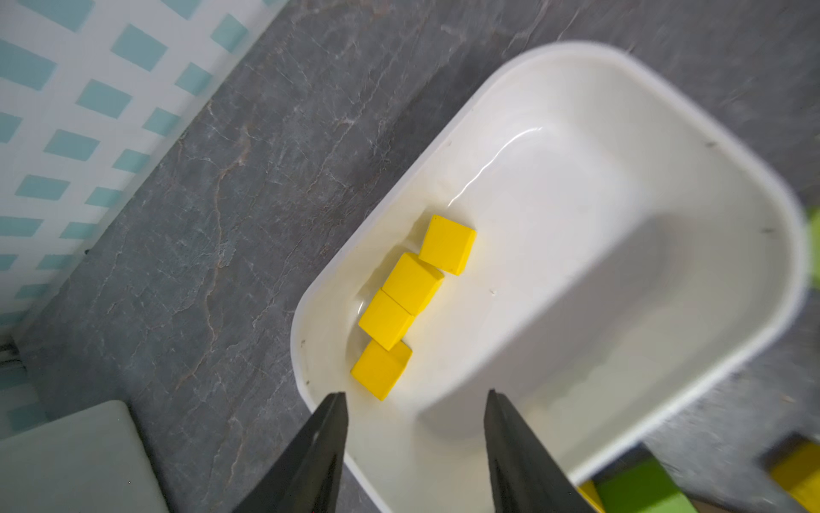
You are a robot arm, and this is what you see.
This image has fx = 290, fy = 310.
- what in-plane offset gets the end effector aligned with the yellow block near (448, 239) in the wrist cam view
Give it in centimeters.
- 2.3 cm to the right and 0.9 cm up.
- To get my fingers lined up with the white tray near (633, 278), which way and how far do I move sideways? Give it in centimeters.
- 14.1 cm to the right.
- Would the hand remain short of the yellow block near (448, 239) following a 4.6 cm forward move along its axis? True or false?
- True.
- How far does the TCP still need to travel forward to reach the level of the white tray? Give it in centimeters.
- 9.3 cm.
